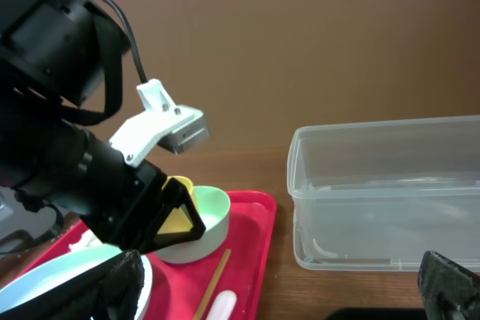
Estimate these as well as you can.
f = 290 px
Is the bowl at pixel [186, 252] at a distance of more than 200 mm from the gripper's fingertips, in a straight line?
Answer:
Yep
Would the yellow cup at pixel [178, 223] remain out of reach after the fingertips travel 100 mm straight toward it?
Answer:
Yep
